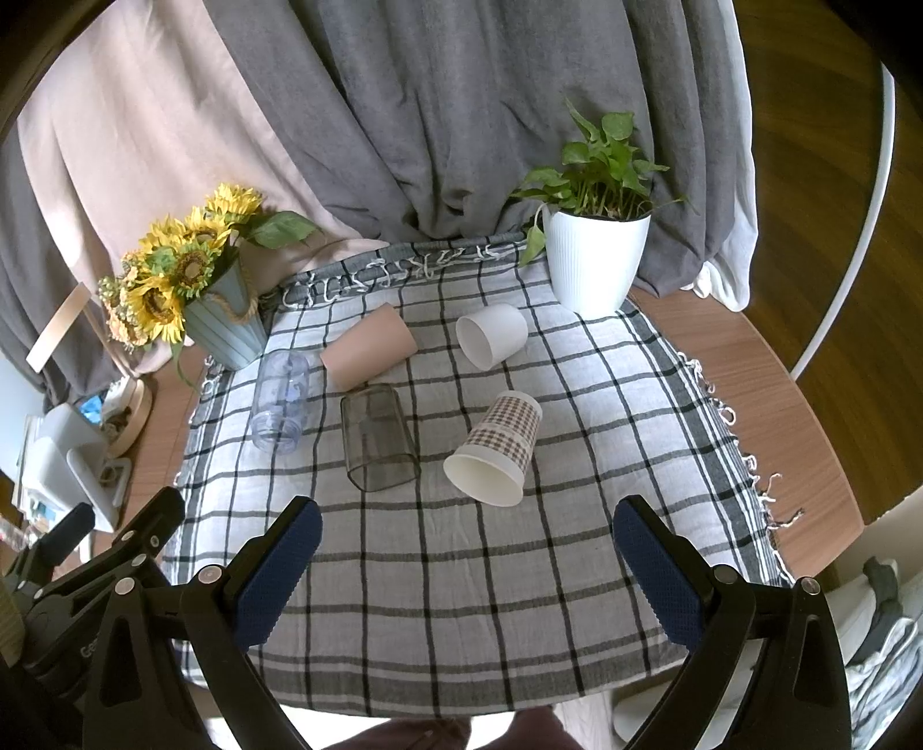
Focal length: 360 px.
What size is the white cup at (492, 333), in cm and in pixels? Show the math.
Actual size ≈ 8.6 cm
Endpoints: (462, 349), (524, 318)
Apparent size = √((524 - 462)² + (349 - 318)²) = 69 px
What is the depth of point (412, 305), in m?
0.53
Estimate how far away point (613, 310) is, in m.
0.46
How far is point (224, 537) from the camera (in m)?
0.32
